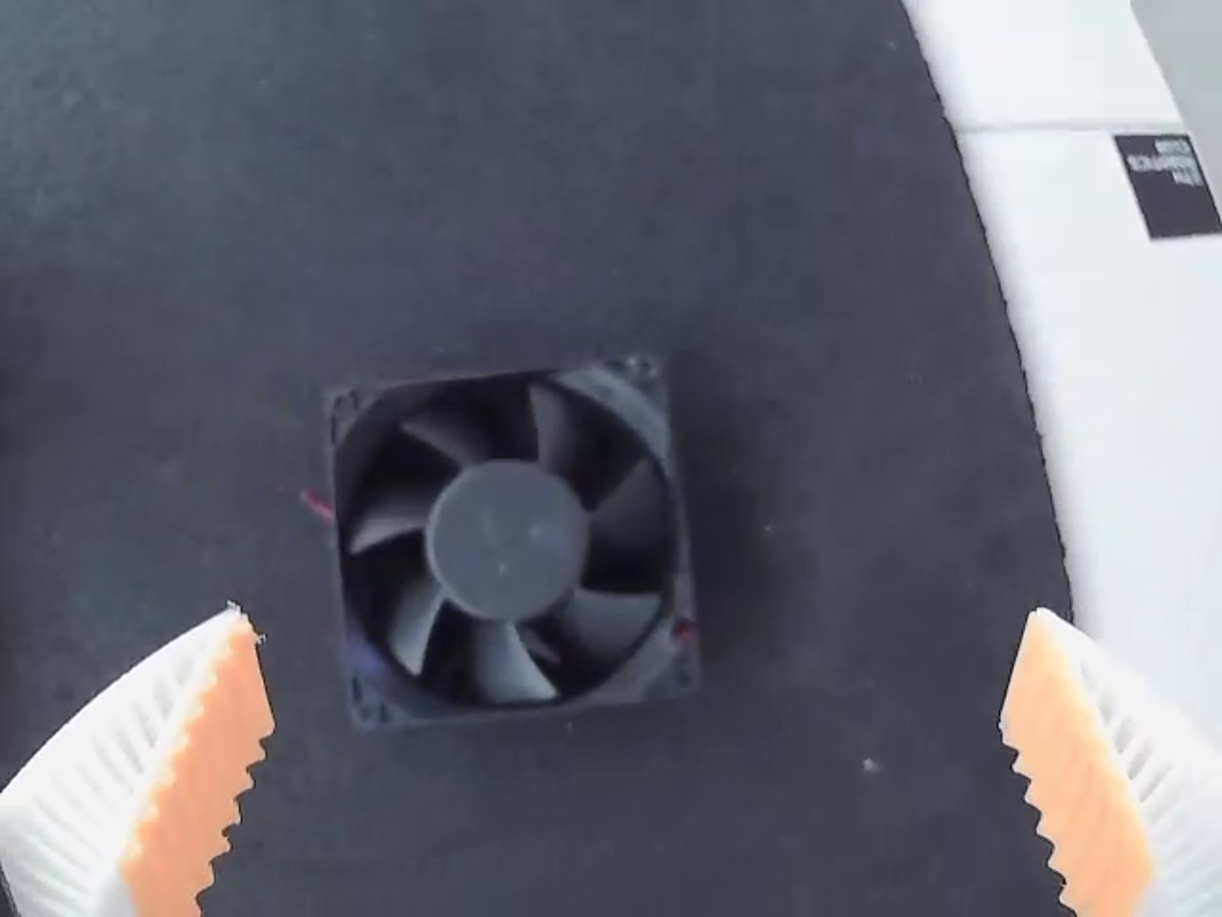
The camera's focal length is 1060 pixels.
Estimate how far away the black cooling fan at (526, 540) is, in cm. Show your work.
Physical size ~ 9.2 cm
Edge pixels: (338, 560), (681, 525)
Size in the image = sqrt((681 - 338)**2 + (560 - 525)**2) = 345 px
Depth = focal length * physical size / size in the image = 1060 * 9.2 / 345 = 28.3 cm
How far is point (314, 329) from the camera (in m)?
0.31
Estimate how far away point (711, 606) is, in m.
0.31
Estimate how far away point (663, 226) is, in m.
0.33
